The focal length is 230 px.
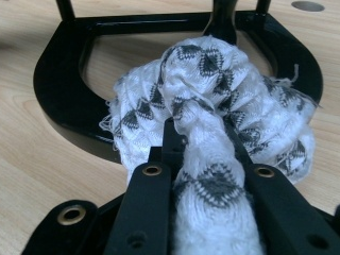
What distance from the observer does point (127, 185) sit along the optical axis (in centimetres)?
13.5

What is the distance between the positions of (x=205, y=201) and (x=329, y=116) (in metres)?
0.170

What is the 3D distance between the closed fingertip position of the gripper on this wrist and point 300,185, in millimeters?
76

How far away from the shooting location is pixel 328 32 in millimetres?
291

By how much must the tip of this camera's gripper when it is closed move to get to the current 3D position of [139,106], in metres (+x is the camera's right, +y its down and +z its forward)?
(-0.027, -0.017, 0.003)

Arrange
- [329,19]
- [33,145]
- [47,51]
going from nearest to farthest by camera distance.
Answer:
1. [33,145]
2. [47,51]
3. [329,19]

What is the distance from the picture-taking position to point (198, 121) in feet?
0.284

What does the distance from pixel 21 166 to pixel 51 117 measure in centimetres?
3.6

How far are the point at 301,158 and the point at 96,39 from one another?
0.254 m

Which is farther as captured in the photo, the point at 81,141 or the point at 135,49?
the point at 135,49

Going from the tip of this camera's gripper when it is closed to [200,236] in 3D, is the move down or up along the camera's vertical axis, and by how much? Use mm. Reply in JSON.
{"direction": "down", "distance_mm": 20}

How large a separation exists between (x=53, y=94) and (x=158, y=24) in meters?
0.167

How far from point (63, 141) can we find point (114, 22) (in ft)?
0.590

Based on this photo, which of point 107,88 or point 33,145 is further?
point 107,88

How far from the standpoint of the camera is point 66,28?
10.30 inches

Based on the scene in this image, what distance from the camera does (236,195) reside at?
0.062 meters

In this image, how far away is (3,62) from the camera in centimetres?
24.2

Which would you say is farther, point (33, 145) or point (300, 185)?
point (33, 145)

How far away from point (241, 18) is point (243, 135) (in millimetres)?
229

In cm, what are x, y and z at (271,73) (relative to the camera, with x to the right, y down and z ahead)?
(9.8, -5.3, 22.1)

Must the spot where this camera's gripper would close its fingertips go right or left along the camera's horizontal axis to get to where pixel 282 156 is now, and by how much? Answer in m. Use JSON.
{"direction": "right", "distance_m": 0.043}

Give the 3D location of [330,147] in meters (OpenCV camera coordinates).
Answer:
(0.113, 0.014, 0.158)

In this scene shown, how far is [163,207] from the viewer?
0.059m

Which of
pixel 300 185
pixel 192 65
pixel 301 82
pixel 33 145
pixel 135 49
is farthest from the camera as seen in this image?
pixel 135 49

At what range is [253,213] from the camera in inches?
2.48

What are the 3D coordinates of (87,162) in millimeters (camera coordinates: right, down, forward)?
(-54, 23, 152)

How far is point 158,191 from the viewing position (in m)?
0.065
